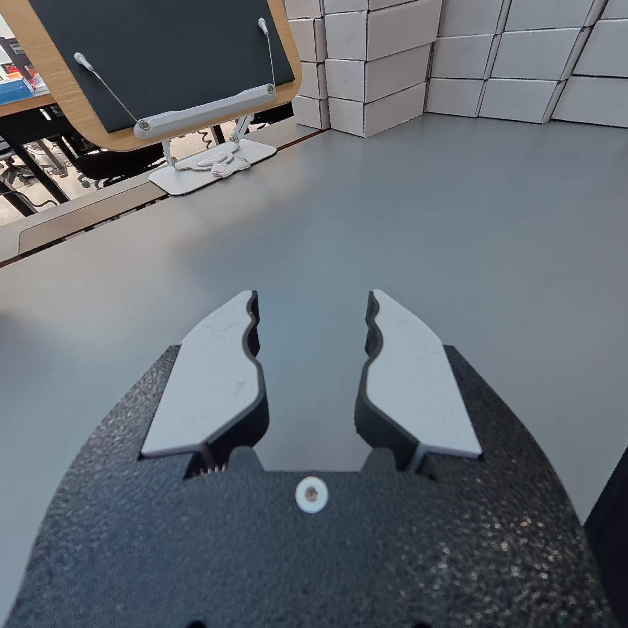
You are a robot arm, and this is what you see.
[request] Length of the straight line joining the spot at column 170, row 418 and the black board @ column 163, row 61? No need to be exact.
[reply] approx. 0.49 metres
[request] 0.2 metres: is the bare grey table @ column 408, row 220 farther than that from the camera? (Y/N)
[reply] Y
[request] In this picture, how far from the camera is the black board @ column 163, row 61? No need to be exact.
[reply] approx. 0.35 metres
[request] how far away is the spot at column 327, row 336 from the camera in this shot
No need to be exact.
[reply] approx. 0.22 metres
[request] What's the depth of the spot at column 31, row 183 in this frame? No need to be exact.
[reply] approx. 3.00 metres
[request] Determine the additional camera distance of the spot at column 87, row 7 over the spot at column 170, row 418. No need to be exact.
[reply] approx. 0.25 metres
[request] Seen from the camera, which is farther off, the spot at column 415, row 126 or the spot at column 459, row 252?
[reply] the spot at column 415, row 126
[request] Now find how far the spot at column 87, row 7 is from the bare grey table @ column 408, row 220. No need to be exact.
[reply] approx. 0.46 metres
